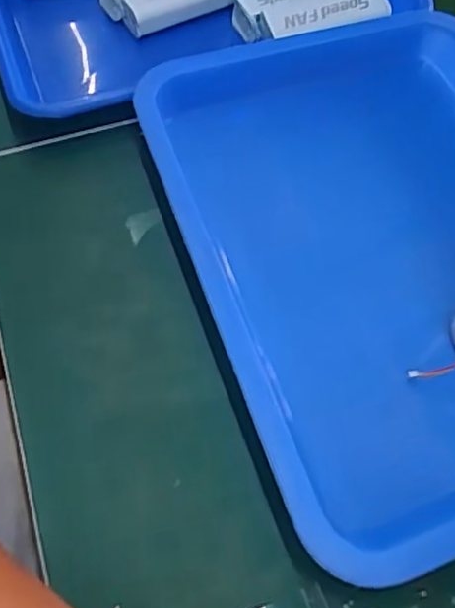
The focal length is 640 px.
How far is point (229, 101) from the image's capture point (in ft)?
1.472

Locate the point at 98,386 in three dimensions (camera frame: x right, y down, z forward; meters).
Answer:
(-0.069, 0.042, 0.363)

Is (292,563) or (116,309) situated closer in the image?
(292,563)

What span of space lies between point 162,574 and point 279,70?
323 millimetres

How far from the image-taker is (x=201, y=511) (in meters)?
0.338

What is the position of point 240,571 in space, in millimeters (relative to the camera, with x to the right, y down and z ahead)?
(7, 121, 325)

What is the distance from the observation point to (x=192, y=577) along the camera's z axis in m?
0.324

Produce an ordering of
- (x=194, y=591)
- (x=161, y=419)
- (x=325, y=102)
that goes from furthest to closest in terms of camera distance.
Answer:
1. (x=325, y=102)
2. (x=161, y=419)
3. (x=194, y=591)

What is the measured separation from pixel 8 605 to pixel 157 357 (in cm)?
13.6

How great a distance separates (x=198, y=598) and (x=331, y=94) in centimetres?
33.6

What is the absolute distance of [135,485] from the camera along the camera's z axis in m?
0.341

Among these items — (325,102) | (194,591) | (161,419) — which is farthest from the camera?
(325,102)

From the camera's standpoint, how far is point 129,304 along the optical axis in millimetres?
391

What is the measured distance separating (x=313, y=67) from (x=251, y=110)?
0.183 ft

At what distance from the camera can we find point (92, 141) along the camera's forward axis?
1.427 ft

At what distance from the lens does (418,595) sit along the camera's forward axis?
323 millimetres

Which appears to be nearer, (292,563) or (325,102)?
(292,563)

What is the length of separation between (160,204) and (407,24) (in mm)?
231

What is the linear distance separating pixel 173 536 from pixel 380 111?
1.068 feet

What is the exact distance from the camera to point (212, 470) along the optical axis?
0.348m

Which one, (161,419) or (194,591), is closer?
(194,591)

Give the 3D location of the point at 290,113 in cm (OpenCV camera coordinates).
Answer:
(4.7, -14.4, 46.8)

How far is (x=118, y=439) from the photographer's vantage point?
1.147 ft
